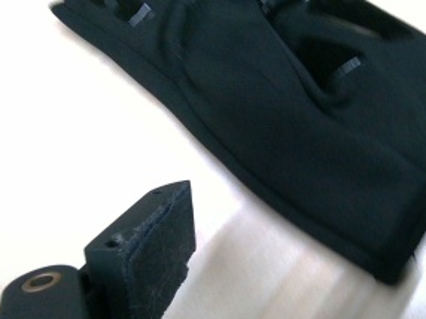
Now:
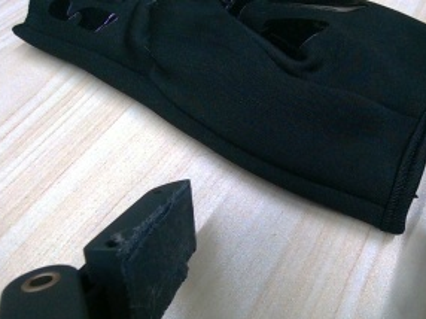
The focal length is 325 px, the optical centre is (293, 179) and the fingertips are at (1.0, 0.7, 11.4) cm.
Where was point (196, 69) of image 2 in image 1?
[226, 89]
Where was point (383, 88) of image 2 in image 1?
[406, 137]
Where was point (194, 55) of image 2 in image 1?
[224, 72]
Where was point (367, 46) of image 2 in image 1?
[399, 87]
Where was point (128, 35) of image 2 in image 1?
[163, 36]
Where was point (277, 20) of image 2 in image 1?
[313, 41]
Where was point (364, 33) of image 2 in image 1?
[399, 72]
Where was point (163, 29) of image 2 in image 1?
[198, 38]
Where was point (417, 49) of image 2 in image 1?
out of view
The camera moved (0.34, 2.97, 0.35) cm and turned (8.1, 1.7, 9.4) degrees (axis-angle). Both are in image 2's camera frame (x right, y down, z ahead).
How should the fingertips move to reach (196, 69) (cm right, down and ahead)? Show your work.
Match in image 1: (226, 89)
Lens distortion: small
Corrected for the turn = (226, 89) rotated by (-8.1, -1.7, -9.4) degrees = (208, 149)
Shift in y = 149 − 69 = 80 px
Pixels from centre = 149 − 179 = -30 px
Depth = (focal length × move down − pixels from centre × move ahead) ÷ shift = (325 × 2.97 − (-30) × 0.35) ÷ 80 = (965.25 − (-10.5)) ÷ 80 = 975.75 ÷ 80 = 12.2 cm
Right of the camera = (x − centre x) × depth ÷ focal length = (196 − 293) × 12.2 ÷ 325 = -3.6 cm
Down from the camera = (y − centre y) × depth ÷ focal length = (69 − 179) × 12.2 ÷ 325 = -4.1 cm
Offset = (right, down, depth) − fingertips = (-3.6, -4.1, 12.2) − (1.0, 0.7, 11.4) = (-4.6, -4.8, 0.8) cm
Would the fingertips close on that exact spot? no
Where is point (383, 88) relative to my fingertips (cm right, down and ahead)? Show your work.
Match in image 1: (406, 137)
Lens distortion: small
Corrected for the turn = (406, 137) rotated by (-8.1, -1.7, -9.4) degrees = (390, 166)
Shift in y = 166 − 88 = 78 px
Pixels from centre = 166 − 179 = -13 px
Depth = (focal length × move down − pixels from centre × move ahead) ÷ shift = (325 × 2.97 − (-13) × 0.35) ÷ 78 = (965.25 − (-4.55)) ÷ 78 = 969.8 ÷ 78 = 12.4 cm
Right of the camera = (x − centre x) × depth ÷ focal length = (383 − 293) × 12.4 ÷ 325 = 3.4 cm
Down from the camera = (y − centre y) × depth ÷ focal length = (88 − 179) × 12.4 ÷ 325 = -3.5 cm
Offset = (right, down, depth) − fingertips = (3.4, -3.5, 12.4) − (1.0, 0.7, 11.4) = (2.4, -4.2, 1.0) cm
Would the fingertips close on that exact spot? no
